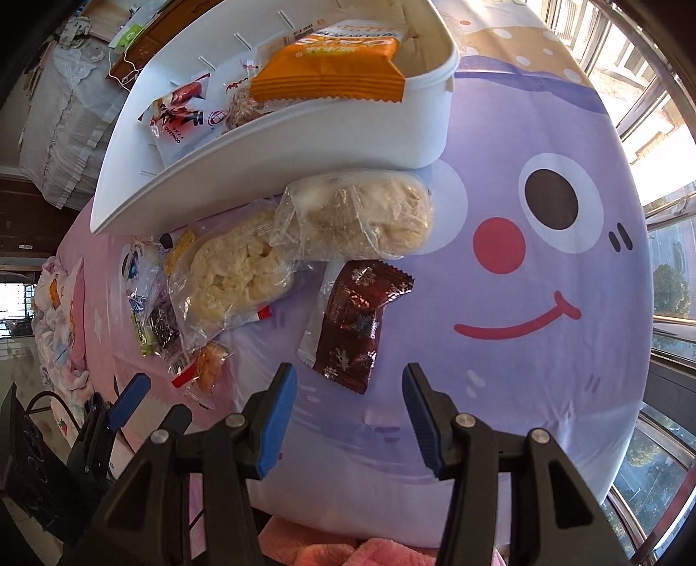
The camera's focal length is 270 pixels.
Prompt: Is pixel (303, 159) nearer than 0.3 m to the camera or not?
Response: Yep.

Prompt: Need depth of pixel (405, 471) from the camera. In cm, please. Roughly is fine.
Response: About 15 cm.

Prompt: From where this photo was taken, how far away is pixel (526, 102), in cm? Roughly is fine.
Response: About 12 cm.

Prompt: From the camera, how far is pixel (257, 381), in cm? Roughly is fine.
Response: About 19 cm.

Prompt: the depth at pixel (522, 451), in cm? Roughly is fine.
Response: About 6 cm.

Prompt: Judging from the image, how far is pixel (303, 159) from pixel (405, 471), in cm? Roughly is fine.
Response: About 20 cm.

